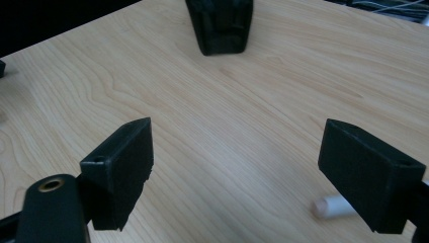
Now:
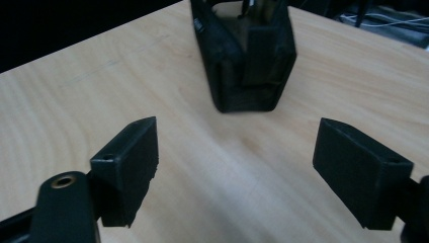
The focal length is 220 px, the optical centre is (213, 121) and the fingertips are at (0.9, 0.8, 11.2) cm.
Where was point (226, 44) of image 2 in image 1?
[203, 0]
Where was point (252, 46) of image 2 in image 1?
[219, 1]
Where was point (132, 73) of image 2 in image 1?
[140, 36]
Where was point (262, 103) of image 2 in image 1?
[235, 47]
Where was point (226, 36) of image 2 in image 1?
out of view
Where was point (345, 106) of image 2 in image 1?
[295, 48]
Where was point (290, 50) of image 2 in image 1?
[247, 1]
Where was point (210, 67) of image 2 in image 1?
[194, 17]
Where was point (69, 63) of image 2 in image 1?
[91, 32]
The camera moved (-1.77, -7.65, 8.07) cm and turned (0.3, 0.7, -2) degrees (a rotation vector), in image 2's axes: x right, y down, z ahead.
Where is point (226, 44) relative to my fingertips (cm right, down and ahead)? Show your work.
Match in image 1: (203, 0)
Lens distortion: small
Corrected for the turn = (203, 0) rotated by (-0.3, -0.7, 2) degrees = (205, 1)
Disparity in y = 1 - 44 = -43 px
Pixels from centre = 1 - 121 = -120 px
Depth = (focal length · move down - pixels from centre · move ahead) / disparity = (220 · (-7.65) - (-120) · 8.07) / (-43) = (-1683 - (-968.4)) / (-43) = -714.6 / (-43) = 16.6 cm
Right of the camera = (x - centre x) · depth / focal length = (226 - 213) · 16.6 / 220 = 1.0 cm
Down from the camera = (y - centre y) · depth / focal length = (44 - 121) · 16.6 / 220 = -5.8 cm
From the fingertips = (right, down, depth) - fingertips = (1.0, -5.8, 16.6) - (0.9, 0.8, 11.2) = (0.1, -6.6, 5.4) cm
Between the fingers? no
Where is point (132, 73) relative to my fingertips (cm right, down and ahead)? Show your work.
Match in image 1: (140, 36)
Lens distortion: small
Corrected for the turn = (140, 36) rotated by (-0.3, -0.7, 2) degrees = (140, 34)
Disparity in y = 34 - 73 = -39 px
Pixels from centre = 34 - 121 = -87 px
Depth = (focal length · move down - pixels from centre · move ahead) / disparity = (220 · (-7.65) - (-87) · 8.07) / (-39) = (-1683 - (-702.09)) / (-39) = -980.91 / (-39) = 25.2 cm
Right of the camera = (x - centre x) · depth / focal length = (132 - 213) · 25.2 / 220 = -9.3 cm
Down from the camera = (y - centre y) · depth / focal length = (73 - 121) · 25.2 / 220 = -5.5 cm
From the fingertips = (right, down, depth) - fingertips = (-9.3, -5.5, 25.2) - (0.9, 0.8, 11.2) = (-10.2, -6.3, 14.0) cm
Between the fingers? no
